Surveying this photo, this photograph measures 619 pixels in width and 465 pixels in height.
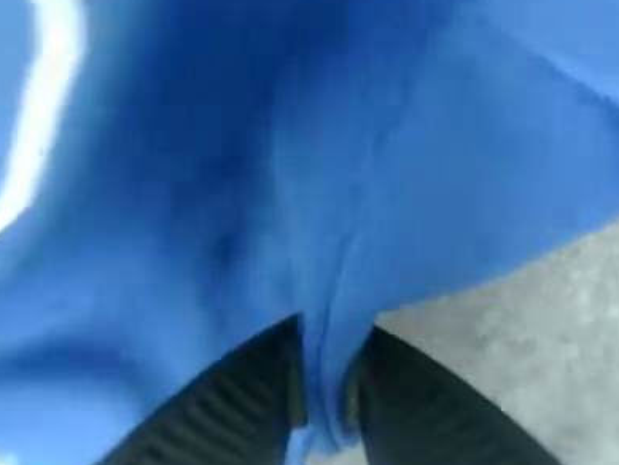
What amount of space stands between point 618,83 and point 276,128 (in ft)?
0.21

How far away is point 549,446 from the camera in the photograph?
0.539 ft

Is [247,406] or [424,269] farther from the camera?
[424,269]

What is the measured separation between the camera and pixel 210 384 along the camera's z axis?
4.35 inches

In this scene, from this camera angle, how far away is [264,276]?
15.1 cm

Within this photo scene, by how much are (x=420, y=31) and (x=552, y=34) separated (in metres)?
0.02

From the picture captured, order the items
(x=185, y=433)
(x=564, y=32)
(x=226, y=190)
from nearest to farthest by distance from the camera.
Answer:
(x=185, y=433) < (x=564, y=32) < (x=226, y=190)

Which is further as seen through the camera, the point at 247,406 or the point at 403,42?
the point at 403,42

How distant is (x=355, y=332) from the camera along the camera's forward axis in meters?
0.14

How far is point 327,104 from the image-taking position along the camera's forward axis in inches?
5.43

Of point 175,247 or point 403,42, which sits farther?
point 175,247

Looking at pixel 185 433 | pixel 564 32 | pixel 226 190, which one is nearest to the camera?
pixel 185 433

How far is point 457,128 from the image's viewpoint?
0.442ft

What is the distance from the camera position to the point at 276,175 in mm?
144

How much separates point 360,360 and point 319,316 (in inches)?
0.75

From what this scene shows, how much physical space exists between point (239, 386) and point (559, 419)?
0.284ft

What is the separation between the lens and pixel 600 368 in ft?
0.52

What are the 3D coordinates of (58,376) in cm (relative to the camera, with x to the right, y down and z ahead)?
(-5.4, 3.1, 16.1)

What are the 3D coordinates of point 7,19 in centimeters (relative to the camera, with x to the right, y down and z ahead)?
(-5.6, -4.0, 13.8)

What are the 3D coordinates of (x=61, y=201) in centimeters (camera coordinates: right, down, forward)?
(-5.0, -0.6, 15.0)

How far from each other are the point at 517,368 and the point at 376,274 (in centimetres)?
4.4

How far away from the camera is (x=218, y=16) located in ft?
0.44
